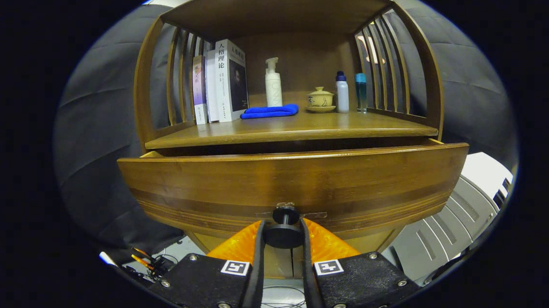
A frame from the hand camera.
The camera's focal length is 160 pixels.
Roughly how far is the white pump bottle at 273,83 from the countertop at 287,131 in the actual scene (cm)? 27.7 centimeters.
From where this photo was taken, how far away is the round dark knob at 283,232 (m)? 0.110 meters.
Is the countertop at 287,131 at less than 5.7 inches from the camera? Nope.
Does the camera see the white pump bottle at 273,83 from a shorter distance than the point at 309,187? Nope.
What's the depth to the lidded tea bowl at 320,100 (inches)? 15.4 inches.
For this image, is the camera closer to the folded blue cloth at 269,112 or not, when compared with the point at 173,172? Nope.
